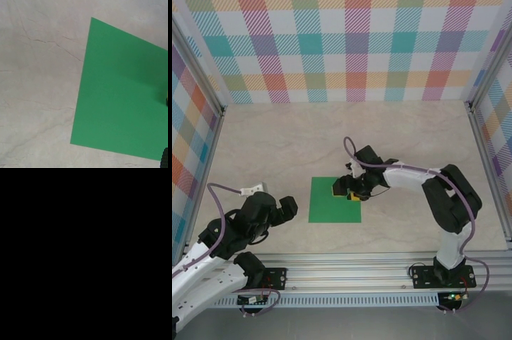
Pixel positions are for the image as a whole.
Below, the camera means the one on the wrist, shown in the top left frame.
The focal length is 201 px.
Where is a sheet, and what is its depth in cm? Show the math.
Location: (125, 107)
Endpoints: (122, 153), (141, 39)
Size in the image = √((141 - 122)² + (153 - 39)²) = 116 px
True size ≈ 18.8 cm
Depth = focal length × true size / size in the image = 201 × 18.8 / 116 = 32.6 cm
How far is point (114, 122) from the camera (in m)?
0.286
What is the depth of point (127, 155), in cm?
28.4
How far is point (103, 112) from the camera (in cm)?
28.3
